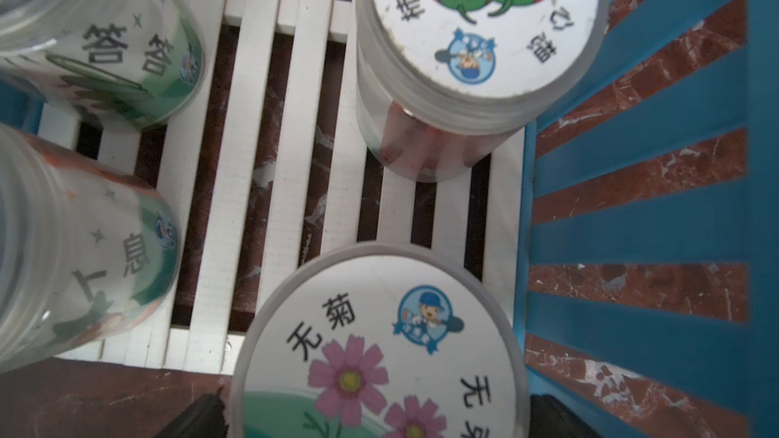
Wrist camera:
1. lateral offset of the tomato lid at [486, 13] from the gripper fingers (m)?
0.034 meters right.
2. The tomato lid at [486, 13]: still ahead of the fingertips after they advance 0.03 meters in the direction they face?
Yes.
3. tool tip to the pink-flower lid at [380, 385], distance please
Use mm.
Approximately 23 millimeters.
